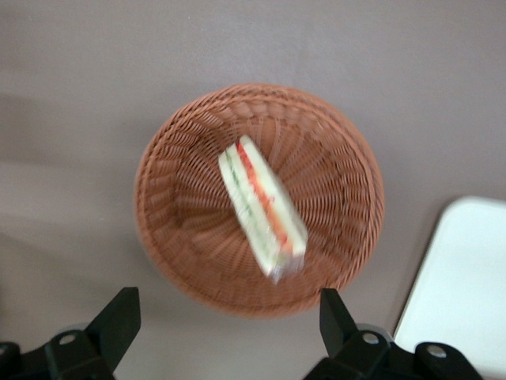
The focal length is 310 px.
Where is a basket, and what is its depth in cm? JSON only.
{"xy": [319, 154], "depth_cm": 37.8}
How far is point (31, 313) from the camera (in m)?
0.483
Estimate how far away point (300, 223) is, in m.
0.316
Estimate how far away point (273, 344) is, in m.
0.487
